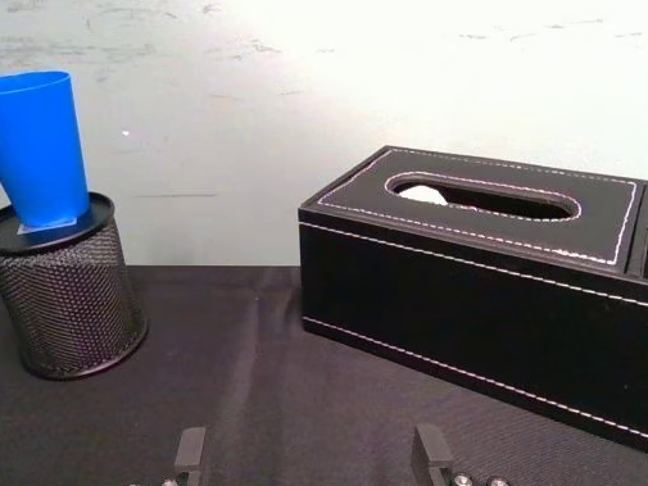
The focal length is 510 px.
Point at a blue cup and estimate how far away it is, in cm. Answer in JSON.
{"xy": [22, 119], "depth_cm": 27.0}
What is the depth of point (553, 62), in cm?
54.2
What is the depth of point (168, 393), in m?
0.315
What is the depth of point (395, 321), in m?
0.308
